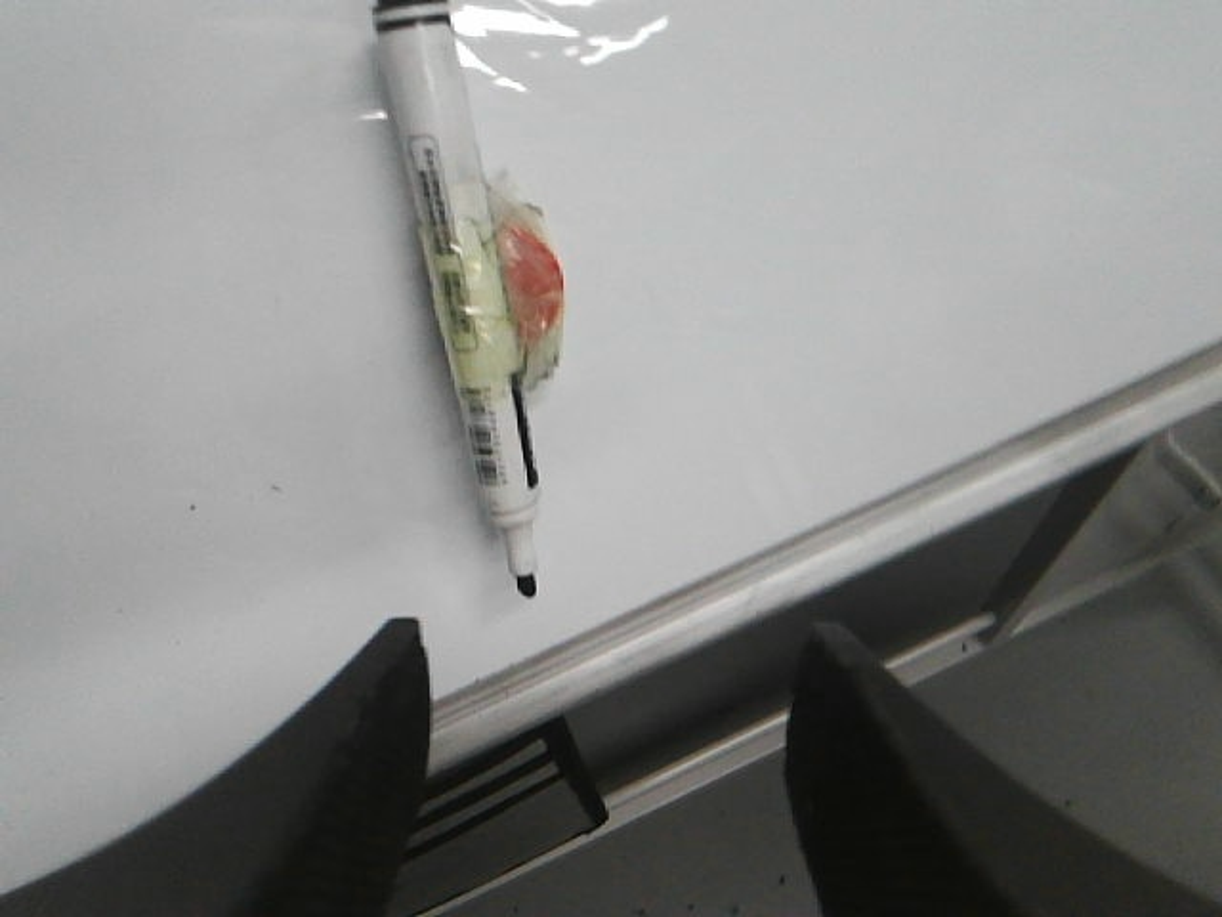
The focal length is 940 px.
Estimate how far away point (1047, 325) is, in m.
0.274
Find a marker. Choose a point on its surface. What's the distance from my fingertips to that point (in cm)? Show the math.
Where the fingertips would meet: at (608, 688), depth ~ 11.6 cm
Marker: at (417, 56), depth ~ 17.9 cm
Ahead = object depth - fingertip depth = 17.9 - 11.6 = 6.3 cm
Right of the fingertips ~ -3.6 cm
Down from the fingertips ~ -10.2 cm
Total distance = sqrt(ahead**2 + right**2 + down**2) = sqrt(6.3**2 + (-3.6)**2 + (-10.2)**2) = 12.5 cm
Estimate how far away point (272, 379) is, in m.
0.213
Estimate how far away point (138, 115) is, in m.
0.186
